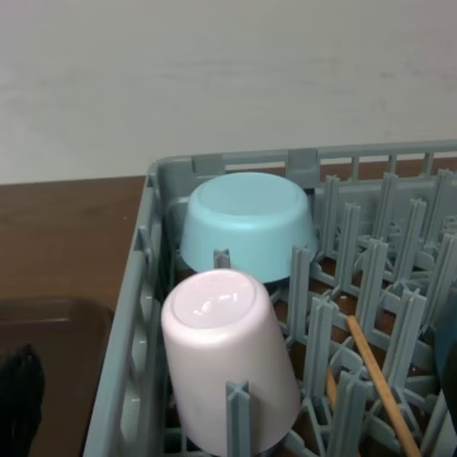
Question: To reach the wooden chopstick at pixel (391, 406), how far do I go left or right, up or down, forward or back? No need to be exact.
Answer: Right: 95 mm / down: 131 mm / forward: 110 mm

